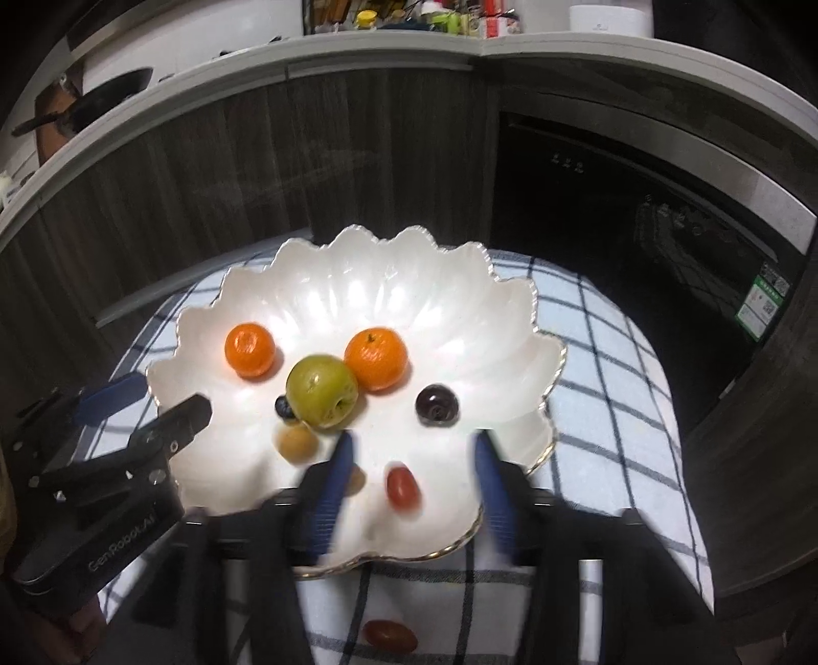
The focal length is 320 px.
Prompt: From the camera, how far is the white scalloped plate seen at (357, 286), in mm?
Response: Roughly 293 mm

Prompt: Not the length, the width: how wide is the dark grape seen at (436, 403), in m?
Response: Roughly 0.03 m

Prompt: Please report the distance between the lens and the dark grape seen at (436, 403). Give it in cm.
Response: Roughly 20 cm

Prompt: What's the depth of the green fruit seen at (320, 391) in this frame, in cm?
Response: Roughly 18 cm

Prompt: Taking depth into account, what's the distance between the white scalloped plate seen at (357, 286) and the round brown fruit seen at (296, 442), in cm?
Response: Roughly 17 cm

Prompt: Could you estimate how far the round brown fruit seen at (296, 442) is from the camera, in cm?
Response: Roughly 18 cm

